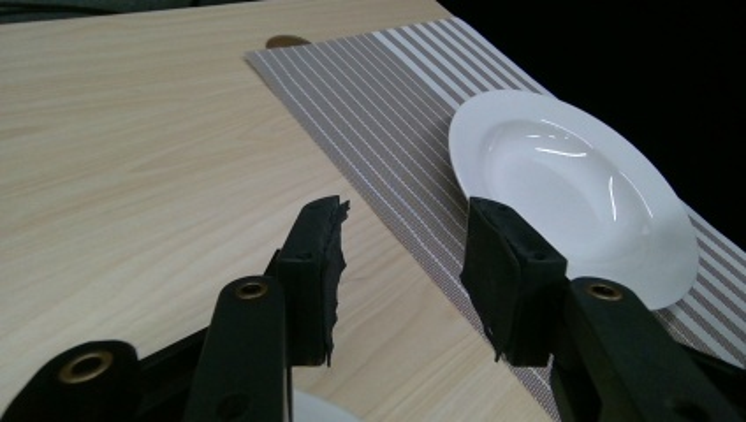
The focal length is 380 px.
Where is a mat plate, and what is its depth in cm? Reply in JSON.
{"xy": [570, 192], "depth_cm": 34.7}
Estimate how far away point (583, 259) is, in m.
0.296
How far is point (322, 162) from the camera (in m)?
0.292
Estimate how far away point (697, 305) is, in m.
0.309
